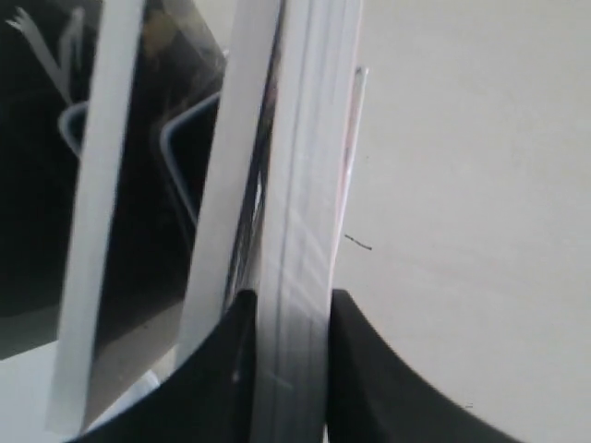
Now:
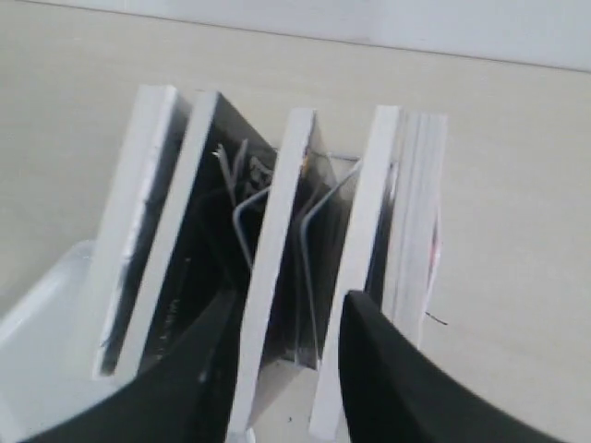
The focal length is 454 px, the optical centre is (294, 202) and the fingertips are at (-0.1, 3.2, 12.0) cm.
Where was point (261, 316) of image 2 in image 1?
[91, 264]
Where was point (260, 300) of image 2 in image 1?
[88, 246]
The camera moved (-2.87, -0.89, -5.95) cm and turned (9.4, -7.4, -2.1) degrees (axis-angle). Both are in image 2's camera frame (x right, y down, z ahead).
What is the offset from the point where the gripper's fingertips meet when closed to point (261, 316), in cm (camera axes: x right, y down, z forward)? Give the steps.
Same point in image 1: (91, 264)
Lens distortion: small
Without the rotation = (91, 264) rotated by (-9.4, 7.4, 2.1) degrees = (149, 331)
Disparity in x = 149 - 261 = -112 px
Pixels from centre = 149 - 294 = -145 px
Depth = (focal length × move right - pixels from centre × move ahead) / disparity = (454 × (-2.87) - (-145) × (-5.95)) / (-112) = (-1302.98 - 862.75) / (-112) = -2165.73 / (-112) = 19.3 cm
Right of the camera = (x - centre x) × depth / focal length = (261 - 294) × 19.3 / 454 = -1.4 cm
Down from the camera = (y - centre y) × depth / focal length = (316 - 202) × 19.3 / 454 = 4.8 cm
Offset = (right, down, depth) - fingertips = (-1.4, 4.8, 19.3) - (-0.1, 3.2, 12.0) = (-1.3, 1.6, 7.3) cm
Between the fingers? no
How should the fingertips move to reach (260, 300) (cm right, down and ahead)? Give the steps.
Same point in image 1: (88, 246)
Lens distortion: small
Without the rotation = (88, 246) rotated by (-9.4, 7.4, 2.1) degrees = (148, 313)
Disparity in x = 148 - 260 = -112 px
Pixels from centre = 148 - 294 = -146 px
Depth = (focal length × move right - pixels from centre × move ahead) / disparity = (454 × (-2.87) - (-146) × (-5.95)) / (-112) = (-1302.98 - 868.7) / (-112) = -2171.68 / (-112) = 19.4 cm
Right of the camera = (x - centre x) × depth / focal length = (260 - 294) × 19.4 / 454 = -1.5 cm
Down from the camera = (y - centre y) × depth / focal length = (300 - 202) × 19.4 / 454 = 4.2 cm
Offset = (right, down, depth) - fingertips = (-1.5, 4.2, 19.4) - (-0.1, 3.2, 12.0) = (-1.4, 1.0, 7.4) cm
Between the fingers? no
